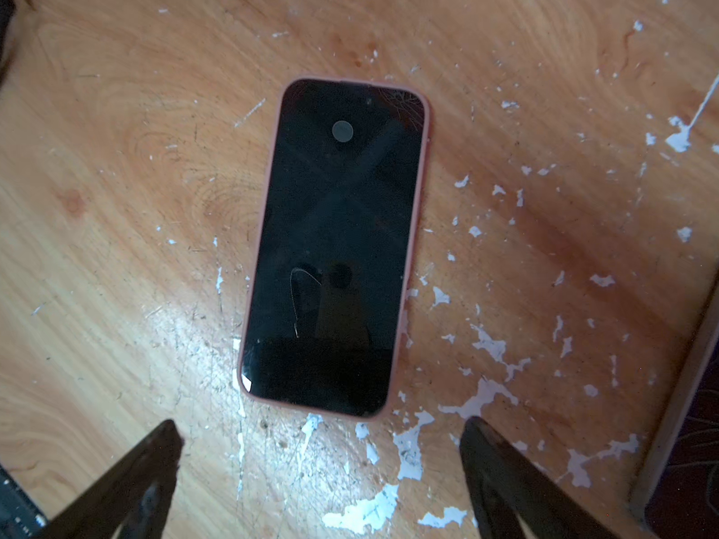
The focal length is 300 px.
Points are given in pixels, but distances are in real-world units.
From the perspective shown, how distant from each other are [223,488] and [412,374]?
107 mm

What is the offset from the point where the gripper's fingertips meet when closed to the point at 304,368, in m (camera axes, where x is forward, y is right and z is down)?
(0.048, -0.016, -0.004)

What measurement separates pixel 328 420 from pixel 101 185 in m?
0.165

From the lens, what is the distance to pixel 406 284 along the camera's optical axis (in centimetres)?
14.8

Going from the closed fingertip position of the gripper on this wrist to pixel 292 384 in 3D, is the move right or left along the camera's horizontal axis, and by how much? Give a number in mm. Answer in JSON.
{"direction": "left", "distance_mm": 21}

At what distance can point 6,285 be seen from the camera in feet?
0.455

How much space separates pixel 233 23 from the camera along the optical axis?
15.4 centimetres

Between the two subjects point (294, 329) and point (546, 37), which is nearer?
point (294, 329)

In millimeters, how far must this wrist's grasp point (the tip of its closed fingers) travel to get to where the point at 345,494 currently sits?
75

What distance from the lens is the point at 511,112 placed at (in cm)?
16.3

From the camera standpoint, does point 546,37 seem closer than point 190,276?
No

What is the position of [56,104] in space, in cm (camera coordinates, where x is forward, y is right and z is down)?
(14.4, -16.6, -8.5)

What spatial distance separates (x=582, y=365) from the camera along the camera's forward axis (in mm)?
160

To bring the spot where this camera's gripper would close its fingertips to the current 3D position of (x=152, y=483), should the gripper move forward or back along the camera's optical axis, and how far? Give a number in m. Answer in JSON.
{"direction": "back", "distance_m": 0.019}

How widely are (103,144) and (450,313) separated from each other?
20.0cm

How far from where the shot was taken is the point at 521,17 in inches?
6.53

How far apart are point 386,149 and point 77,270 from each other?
0.560ft

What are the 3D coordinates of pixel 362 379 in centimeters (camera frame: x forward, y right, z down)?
(14.5, 0.0, 4.8)

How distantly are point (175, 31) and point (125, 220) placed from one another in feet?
0.329

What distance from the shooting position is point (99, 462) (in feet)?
0.457

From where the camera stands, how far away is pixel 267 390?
0.142 metres

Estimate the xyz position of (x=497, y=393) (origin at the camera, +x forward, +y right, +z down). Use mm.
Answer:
(157, 65, 56)

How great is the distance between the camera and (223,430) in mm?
145

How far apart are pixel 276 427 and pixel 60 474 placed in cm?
11.3
